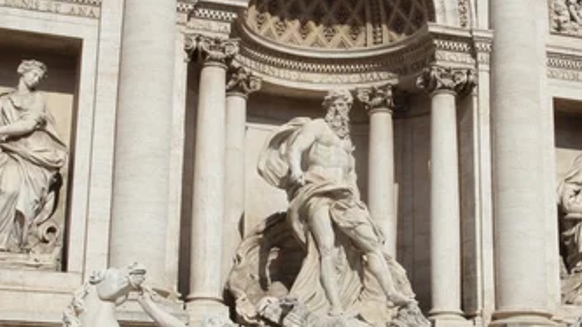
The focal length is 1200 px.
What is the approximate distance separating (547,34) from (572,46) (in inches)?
19.3

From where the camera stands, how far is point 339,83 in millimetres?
21284

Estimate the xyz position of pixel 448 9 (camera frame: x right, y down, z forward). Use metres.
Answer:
(2.67, -2.61, 20.20)

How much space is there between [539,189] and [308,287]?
4.14m

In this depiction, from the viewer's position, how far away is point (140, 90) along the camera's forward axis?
17423 millimetres

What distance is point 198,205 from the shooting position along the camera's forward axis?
720 inches

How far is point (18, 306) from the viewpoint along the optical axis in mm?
16707

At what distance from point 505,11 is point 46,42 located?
7.51 m

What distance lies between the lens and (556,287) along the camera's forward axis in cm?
1931

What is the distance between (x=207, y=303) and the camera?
58.4 ft

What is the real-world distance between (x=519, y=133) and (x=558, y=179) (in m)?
1.91

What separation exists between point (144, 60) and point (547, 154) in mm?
6938

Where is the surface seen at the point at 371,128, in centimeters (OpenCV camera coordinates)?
(141, -61, 2097)

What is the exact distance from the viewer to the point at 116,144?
1741cm

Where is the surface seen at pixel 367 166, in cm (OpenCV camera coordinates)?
(136, 6, 2121)

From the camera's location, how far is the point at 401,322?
1733 centimetres

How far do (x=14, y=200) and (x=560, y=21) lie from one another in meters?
9.79

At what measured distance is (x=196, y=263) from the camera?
18005mm
